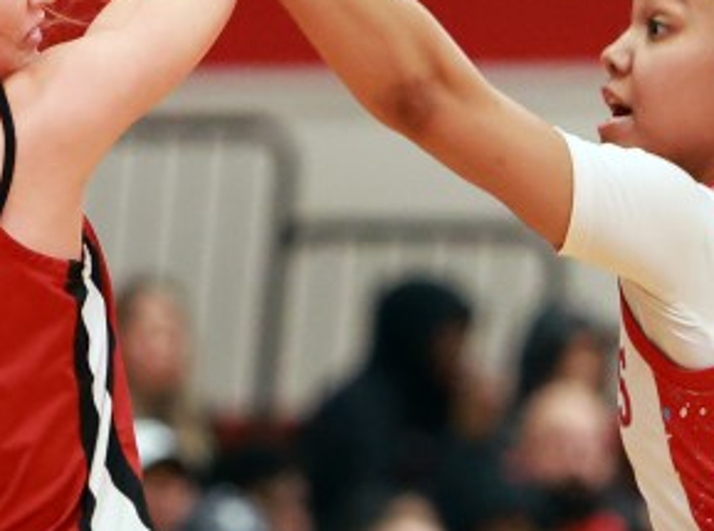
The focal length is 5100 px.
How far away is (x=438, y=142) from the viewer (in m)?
7.18

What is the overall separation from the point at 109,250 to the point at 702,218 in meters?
14.0

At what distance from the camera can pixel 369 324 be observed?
20256 mm

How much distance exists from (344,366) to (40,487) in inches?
546

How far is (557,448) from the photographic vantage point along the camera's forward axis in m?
17.8

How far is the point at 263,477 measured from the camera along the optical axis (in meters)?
17.0

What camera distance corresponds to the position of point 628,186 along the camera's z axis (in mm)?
7136

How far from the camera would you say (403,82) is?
715 cm

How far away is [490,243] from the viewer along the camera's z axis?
20.7m

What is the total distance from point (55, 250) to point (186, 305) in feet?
44.3

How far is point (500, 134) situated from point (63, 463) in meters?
0.78

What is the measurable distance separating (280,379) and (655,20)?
13.0m

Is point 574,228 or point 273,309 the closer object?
point 574,228

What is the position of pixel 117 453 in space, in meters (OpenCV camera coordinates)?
(-0.33, 0.26, 7.07)

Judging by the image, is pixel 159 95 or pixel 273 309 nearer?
pixel 159 95

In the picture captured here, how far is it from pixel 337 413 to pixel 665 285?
11.2 metres

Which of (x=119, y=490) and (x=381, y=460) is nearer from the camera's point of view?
(x=119, y=490)

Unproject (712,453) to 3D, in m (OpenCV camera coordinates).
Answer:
(0.51, 0.27, 7.38)

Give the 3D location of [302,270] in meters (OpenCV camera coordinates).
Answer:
(-0.22, 0.02, 20.88)

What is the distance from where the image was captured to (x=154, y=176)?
21.1 metres

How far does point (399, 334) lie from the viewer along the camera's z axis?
1892 cm
